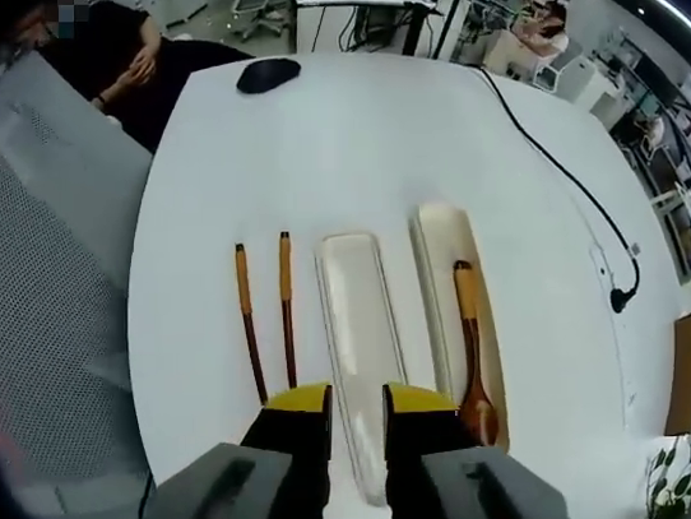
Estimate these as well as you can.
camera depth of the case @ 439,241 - 0.24 meters.
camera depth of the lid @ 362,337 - 0.20 meters.
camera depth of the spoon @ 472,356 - 0.20 meters.
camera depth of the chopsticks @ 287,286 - 0.21 meters.
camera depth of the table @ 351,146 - 0.28 meters.
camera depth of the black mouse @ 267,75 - 0.31 meters.
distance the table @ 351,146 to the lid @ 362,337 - 0.20 meters.
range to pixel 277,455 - 0.06 meters.
